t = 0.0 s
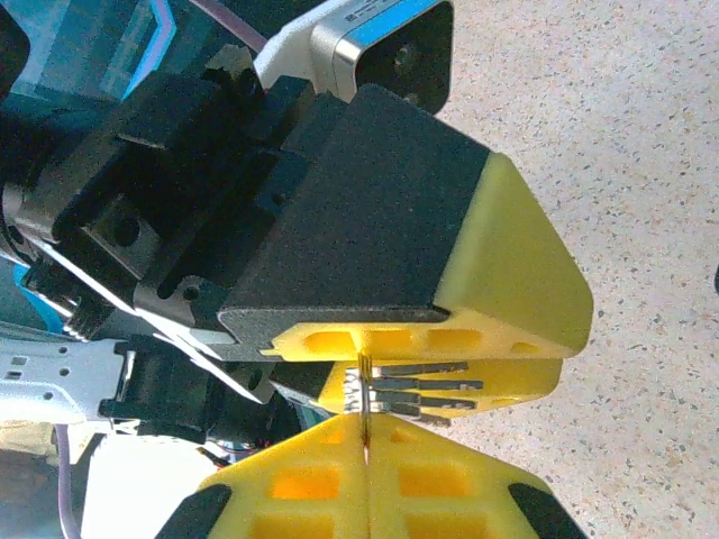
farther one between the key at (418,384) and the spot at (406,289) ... key at (418,384)
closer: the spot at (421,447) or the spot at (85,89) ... spot at (421,447)
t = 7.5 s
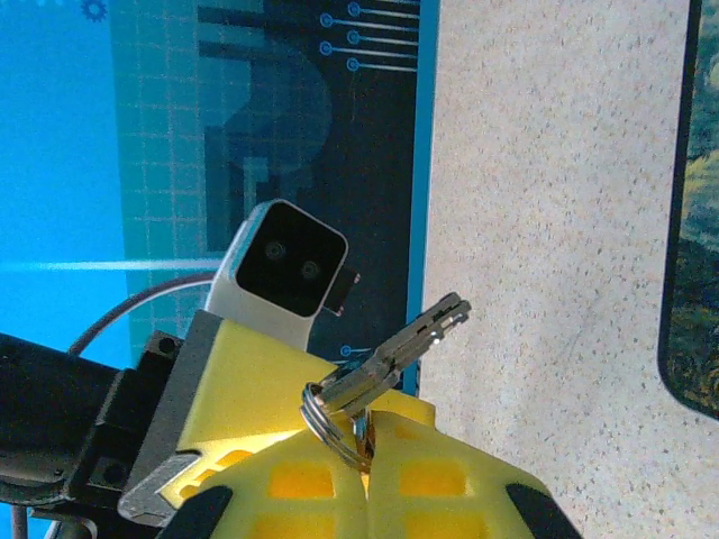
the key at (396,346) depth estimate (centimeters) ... 8.5
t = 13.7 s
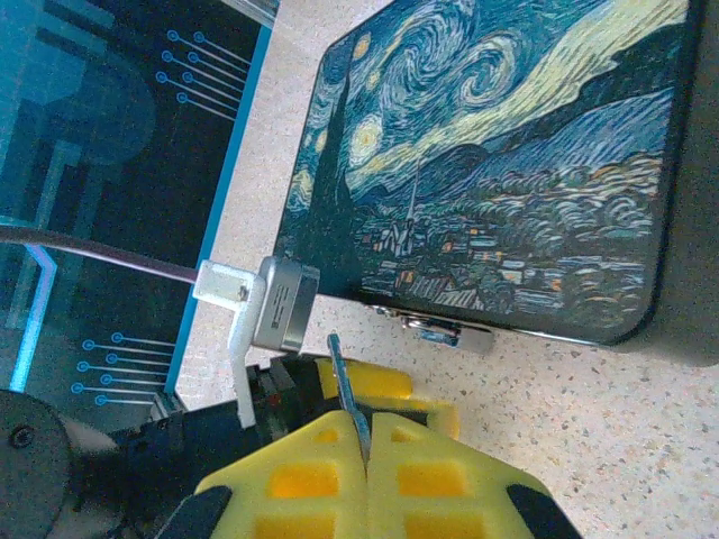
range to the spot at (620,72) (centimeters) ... 13.4
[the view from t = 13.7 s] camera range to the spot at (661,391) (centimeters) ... 18.0
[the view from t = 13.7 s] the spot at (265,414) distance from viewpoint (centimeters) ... 20.1
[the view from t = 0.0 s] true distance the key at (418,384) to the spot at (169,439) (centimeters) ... 32.1
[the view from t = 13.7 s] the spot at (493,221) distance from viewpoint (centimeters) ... 16.1
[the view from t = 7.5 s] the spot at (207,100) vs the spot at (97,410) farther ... spot at (207,100)
